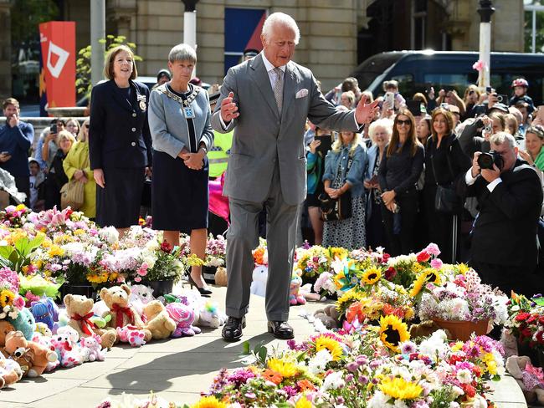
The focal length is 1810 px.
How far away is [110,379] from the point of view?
403 inches

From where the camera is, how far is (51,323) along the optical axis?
11.6 m

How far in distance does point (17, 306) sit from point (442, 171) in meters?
8.67

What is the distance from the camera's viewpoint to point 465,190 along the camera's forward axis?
590 inches

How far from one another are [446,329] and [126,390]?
2670mm

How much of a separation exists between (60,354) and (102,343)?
0.76 m

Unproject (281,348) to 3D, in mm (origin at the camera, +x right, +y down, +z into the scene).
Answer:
(60, 900, 11291)

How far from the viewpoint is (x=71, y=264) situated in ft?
44.1

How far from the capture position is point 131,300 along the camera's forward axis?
41.7 ft

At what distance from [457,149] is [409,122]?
0.92 meters

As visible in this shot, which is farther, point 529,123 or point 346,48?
point 346,48

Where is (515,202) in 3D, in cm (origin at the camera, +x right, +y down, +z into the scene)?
(189, -1, 1409)

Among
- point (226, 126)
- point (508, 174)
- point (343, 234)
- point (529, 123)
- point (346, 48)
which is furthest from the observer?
point (346, 48)

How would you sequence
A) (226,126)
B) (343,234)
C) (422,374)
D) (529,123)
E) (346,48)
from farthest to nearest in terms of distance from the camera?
1. (346,48)
2. (529,123)
3. (343,234)
4. (226,126)
5. (422,374)

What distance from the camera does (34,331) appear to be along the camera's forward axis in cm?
1107

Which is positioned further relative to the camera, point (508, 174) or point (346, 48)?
point (346, 48)

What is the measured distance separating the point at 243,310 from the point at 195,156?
7.58 ft

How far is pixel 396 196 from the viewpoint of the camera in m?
19.4

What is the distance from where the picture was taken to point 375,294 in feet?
39.4

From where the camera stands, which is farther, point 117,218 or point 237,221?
point 117,218

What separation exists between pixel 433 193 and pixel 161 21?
87.3ft

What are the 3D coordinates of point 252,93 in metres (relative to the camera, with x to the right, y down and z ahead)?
(-0.13, -0.73, 11.88)

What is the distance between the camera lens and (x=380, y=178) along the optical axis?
64.8ft
